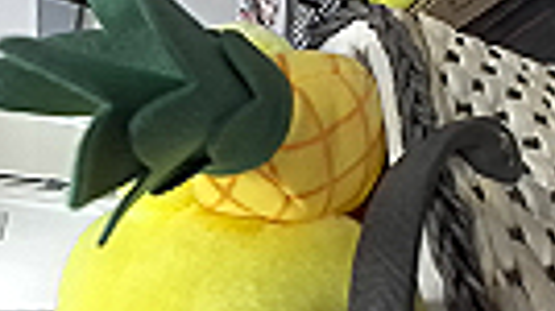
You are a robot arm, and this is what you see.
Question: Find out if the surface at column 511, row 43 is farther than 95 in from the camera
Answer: No.

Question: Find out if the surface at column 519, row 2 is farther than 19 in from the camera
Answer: Yes.

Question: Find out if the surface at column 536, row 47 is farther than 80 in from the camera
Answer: No.

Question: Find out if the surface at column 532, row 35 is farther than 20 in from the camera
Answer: Yes.

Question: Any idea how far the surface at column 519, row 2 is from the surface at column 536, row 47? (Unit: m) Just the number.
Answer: 0.161

